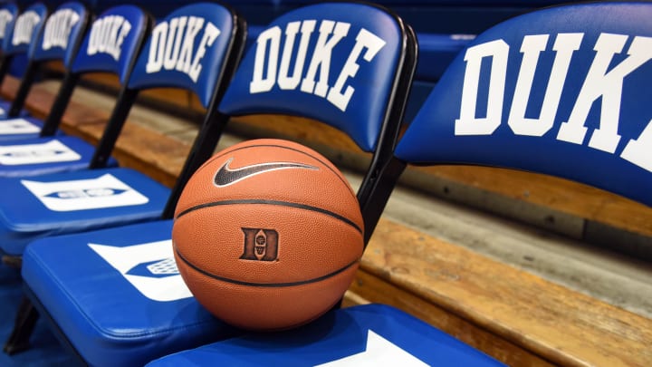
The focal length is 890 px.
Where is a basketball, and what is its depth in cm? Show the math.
Location: (268, 234)
Opposite edges: (263, 328), (272, 140)
Size in pixels = sqrt((272 - 263)**2 + (328 - 140)**2) = 188 px
Physical size ~ 23.8 cm
Depth = focal length * physical size / size in pixels = 890 * 23.8 / 188 = 112.7 cm
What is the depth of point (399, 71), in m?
1.315
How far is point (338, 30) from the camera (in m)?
1.407
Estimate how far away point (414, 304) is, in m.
1.445
